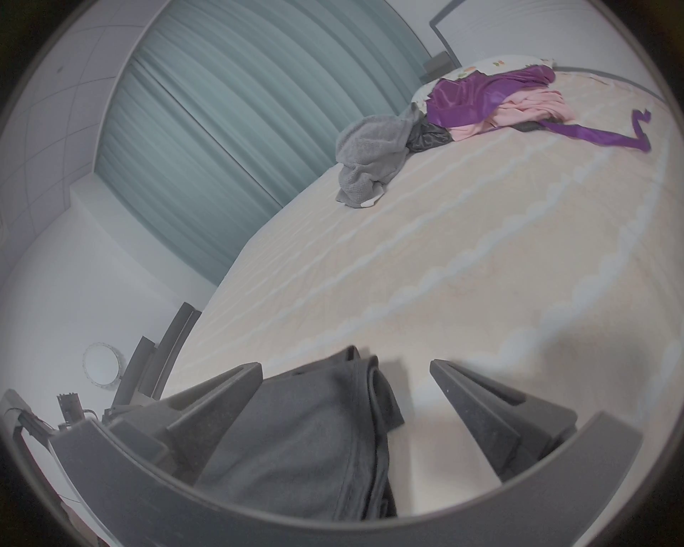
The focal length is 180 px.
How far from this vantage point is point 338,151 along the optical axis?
36.0cm

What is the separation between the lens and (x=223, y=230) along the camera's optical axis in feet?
5.626

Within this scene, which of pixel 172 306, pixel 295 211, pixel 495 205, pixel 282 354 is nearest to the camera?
pixel 495 205

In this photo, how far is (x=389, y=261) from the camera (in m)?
0.185

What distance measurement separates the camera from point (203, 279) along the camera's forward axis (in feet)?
7.123

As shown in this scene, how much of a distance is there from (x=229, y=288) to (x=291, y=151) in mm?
1174

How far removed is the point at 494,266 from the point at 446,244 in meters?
0.049

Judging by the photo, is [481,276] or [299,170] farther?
[299,170]

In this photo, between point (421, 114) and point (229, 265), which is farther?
point (229, 265)

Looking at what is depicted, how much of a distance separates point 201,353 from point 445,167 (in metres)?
0.711

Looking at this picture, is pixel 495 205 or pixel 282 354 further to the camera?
pixel 282 354

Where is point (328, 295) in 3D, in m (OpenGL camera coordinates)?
(-0.015, -0.026, -0.216)

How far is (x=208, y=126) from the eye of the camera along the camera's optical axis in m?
1.044

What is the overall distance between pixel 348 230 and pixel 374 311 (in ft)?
0.553

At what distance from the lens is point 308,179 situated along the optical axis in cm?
141.6

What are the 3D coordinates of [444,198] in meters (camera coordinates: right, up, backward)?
(0.119, 0.087, -0.188)

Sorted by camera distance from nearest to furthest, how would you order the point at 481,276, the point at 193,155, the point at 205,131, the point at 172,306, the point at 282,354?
the point at 481,276
the point at 282,354
the point at 205,131
the point at 193,155
the point at 172,306

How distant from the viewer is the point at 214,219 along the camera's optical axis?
5.332 feet

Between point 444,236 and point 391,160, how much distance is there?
0.840 ft

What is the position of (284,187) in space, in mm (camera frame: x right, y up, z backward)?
(-488, 736, -1451)

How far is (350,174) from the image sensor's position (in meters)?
0.293

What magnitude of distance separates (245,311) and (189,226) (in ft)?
6.702

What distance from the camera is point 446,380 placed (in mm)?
72
